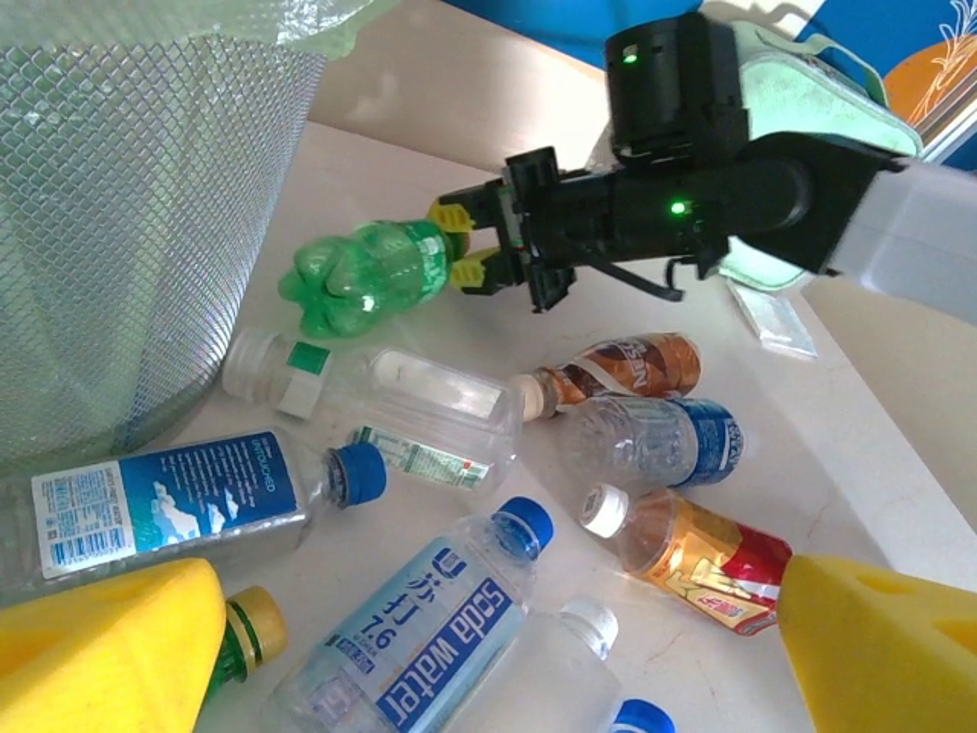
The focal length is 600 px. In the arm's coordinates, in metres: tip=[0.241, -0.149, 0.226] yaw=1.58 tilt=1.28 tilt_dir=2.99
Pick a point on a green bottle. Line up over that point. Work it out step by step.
Green bottle: at (374, 274)
Going straight down, the gripper lands: below the image
Error right in the image ≈ -0.007 m
Error up in the image ≈ 0.253 m
Image right, in the arm's axes = (cos(yaw), sin(yaw)) = (cos(1.58), sin(1.58)) = (-0.009, 1.000)
Image up, in the arm's axes = (-sin(yaw), cos(yaw)) = (-1.000, -0.009)
Move = error right × image right + error up × image up = -0.007 × (-0.009, 1.000) + 0.253 × (-1.000, -0.009) = (-0.253, -0.009) m
New position = tip + move = (0.241, -0.149) + (-0.253, -0.009) = (-0.012, -0.158) m
Distance to move = √((-0.253)² + (-0.009)²) = 0.253 m
Lined up to begin with (within 0.02 m)? 0.253 ≥ 0.02, so no
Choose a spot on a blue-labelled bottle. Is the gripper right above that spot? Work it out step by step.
Blue-labelled bottle: at (399, 665)
Going straight down, the gripper lands: below the image
Error right in the image ≈ 0.035 m
Error up in the image ≈ 0.040 m
Image right, in the arm's axes = (cos(yaw), sin(yaw)) = (cos(1.58), sin(1.58)) = (-0.009, 1.000)
Image up, in the arm's axes = (-sin(yaw), cos(yaw)) = (-1.000, -0.009)
Move = error right × image right + error up × image up = 0.035 × (-0.009, 1.000) + 0.040 × (-1.000, -0.009) = (-0.040, 0.035) m
New position = tip + move = (0.241, -0.149) + (-0.040, 0.035) = (0.201, -0.114) m
Distance to move = √((-0.040)² + 0.035²) = 0.053 m
Lined up (within 0.02 m)? 0.053 ≥ 0.02, so no
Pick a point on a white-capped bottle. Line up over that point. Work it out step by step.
White-capped bottle: at (551, 683)
Going straight down, the gripper lands: below the image
Error right in the image ≈ 0.104 m
Error up in the image ≈ 0.043 m
Image right, in the arm's axes = (cos(yaw), sin(yaw)) = (cos(1.58), sin(1.58)) = (-0.009, 1.000)
Image up, in the arm's axes = (-sin(yaw), cos(yaw)) = (-1.000, -0.009)
Move = error right × image right + error up × image up = 0.104 × (-0.009, 1.000) + 0.043 × (-1.000, -0.009) = (-0.044, 0.104) m
New position = tip + move = (0.241, -0.149) + (-0.044, 0.104) = (0.197, -0.045) m
Distance to move = √((-0.044)² + 0.104²) = 0.113 m
Lined up to begin with (within 0.02 m)? 0.113 ≥ 0.02, so no
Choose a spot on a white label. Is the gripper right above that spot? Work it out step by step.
White label: at (80, 503)
Going straight down, the gripper lands: below the image
Error right in the image ≈ -0.093 m
Error up in the image ≈ 0.079 m
Image right, in the arm's axes = (cos(yaw), sin(yaw)) = (cos(1.58), sin(1.58)) = (-0.009, 1.000)
Image up, in the arm's axes = (-sin(yaw), cos(yaw)) = (-1.000, -0.009)
Move = error right × image right + error up × image up = -0.093 × (-0.009, 1.000) + 0.079 × (-1.000, -0.009) = (-0.078, -0.094) m
New position = tip + move = (0.241, -0.149) + (-0.078, -0.094) = (0.163, -0.243) m
Distance to move = √((-0.078)² + (-0.094)²) = 0.122 m
Lined up (within 0.02 m)? 0.122 ≥ 0.02, so no
